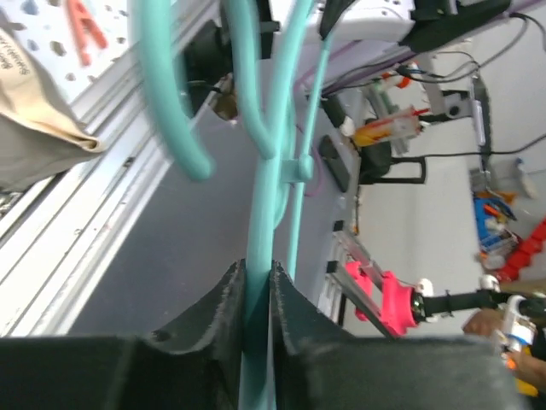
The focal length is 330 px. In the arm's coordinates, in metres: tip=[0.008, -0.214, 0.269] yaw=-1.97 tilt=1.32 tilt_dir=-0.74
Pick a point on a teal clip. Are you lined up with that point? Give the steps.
Teal clip: pixel (271, 196)
Where the gripper would land if lowered vertically: (37, 288)
Gap right in the image ~ -0.018 m (measured in the arm's xy plane; from this camera angle, the point appears right of the landing spot)
Gap up in the image ~ 0.020 m
Image right, in the arm's axes = (cos(yaw), sin(yaw)) = (cos(-1.97), sin(-1.97)) = (-0.389, -0.921)
Image up, in the arm's axes = (-sin(yaw), cos(yaw)) = (0.921, -0.389)
Move = gap right * image right + gap up * image up = -0.018 * (-0.389, -0.921) + 0.020 * (0.921, -0.389) = (0.025, 0.009) m
New position = tip + move = (0.008, -0.214) + (0.025, 0.009) = (0.033, -0.205) m
Distance to move = sqrt(0.025**2 + 0.009**2) = 0.027 m
Lined up (within 0.02 m)? 0.027 >= 0.02, so no
